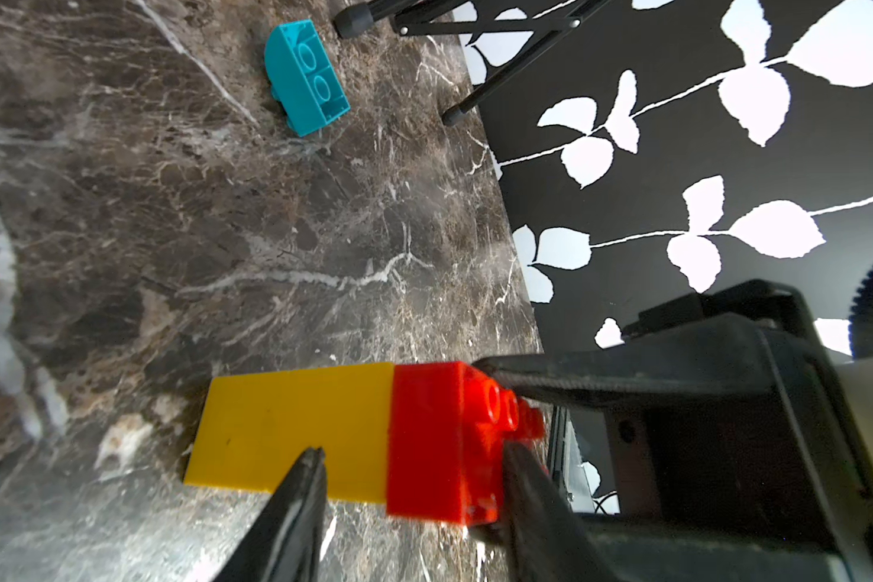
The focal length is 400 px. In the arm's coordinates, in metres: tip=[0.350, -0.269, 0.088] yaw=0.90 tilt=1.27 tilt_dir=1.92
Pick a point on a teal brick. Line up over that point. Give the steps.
Teal brick: pixel (307, 77)
Going straight down, the gripper lands at: (404, 462)
Offset right in the image ~ 0.010 m (measured parallel to the ground, though from here the point appears left of the landing spot)
Offset up in the image ~ 0.170 m
Image right, in the arm's axes = (cos(yaw), sin(yaw)) = (cos(0.90), sin(0.90)) = (0.622, 0.783)
Image up, in the arm's axes = (-sin(yaw), cos(yaw)) = (-0.783, 0.622)
Move = offset right * image right + offset up * image up = 0.010 * (0.622, 0.783) + 0.170 * (-0.783, 0.622) = (-0.127, 0.114) m
New position = tip + move = (0.350, -0.269) + (-0.127, 0.114) = (0.223, -0.155) m
Distance to move = sqrt((-0.127)**2 + 0.114**2) = 0.171 m
Already lined up (within 0.02 m)? 0.171 >= 0.02, so no
